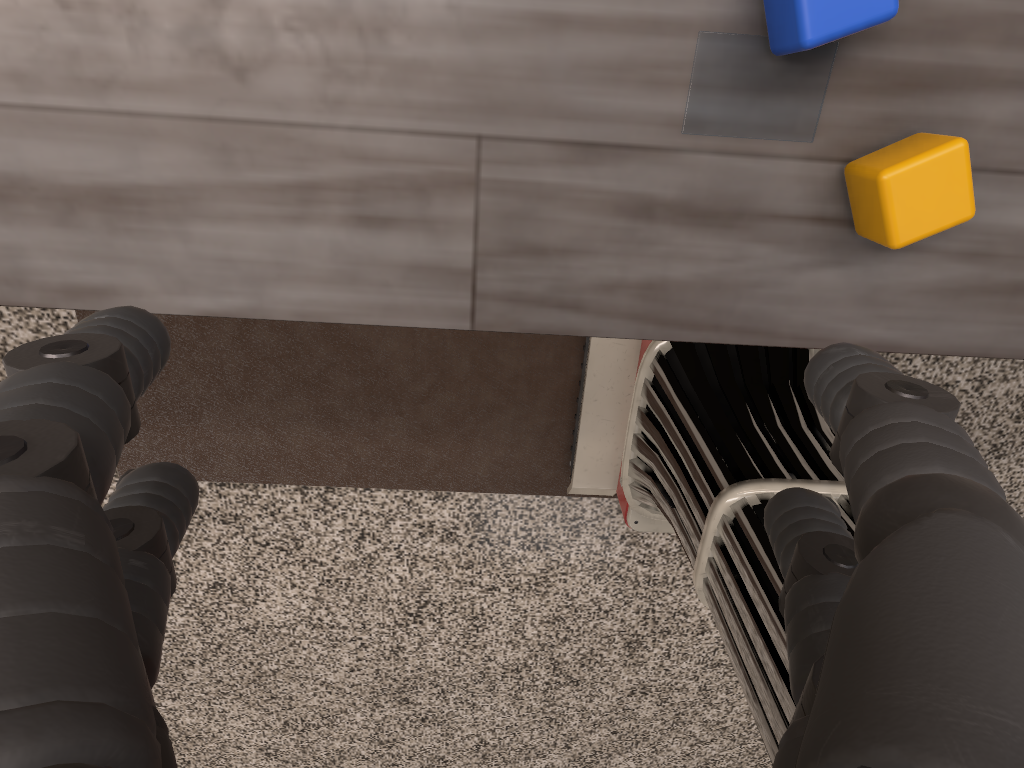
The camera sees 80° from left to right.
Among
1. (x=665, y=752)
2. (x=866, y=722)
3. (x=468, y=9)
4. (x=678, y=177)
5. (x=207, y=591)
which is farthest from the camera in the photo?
(x=665, y=752)

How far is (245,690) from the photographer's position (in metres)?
1.82

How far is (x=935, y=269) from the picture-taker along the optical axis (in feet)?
1.49

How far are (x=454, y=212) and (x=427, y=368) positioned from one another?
3.039 ft

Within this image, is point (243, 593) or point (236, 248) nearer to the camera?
point (236, 248)

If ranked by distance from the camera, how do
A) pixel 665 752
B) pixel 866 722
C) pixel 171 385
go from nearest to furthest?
pixel 866 722, pixel 171 385, pixel 665 752

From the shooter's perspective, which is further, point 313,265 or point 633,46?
point 313,265

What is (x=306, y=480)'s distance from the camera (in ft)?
4.81

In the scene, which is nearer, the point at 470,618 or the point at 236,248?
the point at 236,248

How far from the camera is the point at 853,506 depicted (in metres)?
0.09

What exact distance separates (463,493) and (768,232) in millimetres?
1182

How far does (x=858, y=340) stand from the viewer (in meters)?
0.48

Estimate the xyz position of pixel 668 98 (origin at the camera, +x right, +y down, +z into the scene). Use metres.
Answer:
(0.103, -0.187, 0.399)

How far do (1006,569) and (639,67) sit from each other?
398mm

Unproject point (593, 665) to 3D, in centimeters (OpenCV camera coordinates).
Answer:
(24.1, 83.1, 179.9)

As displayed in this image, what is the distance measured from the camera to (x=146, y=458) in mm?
1431

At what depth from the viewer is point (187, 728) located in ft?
6.22

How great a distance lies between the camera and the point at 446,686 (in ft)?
6.00

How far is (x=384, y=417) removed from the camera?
4.570 ft

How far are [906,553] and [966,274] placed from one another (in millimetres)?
501

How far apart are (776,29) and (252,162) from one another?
343 millimetres

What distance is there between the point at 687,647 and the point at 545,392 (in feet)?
3.13

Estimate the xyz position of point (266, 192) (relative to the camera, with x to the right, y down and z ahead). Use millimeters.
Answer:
(-170, -132, 421)
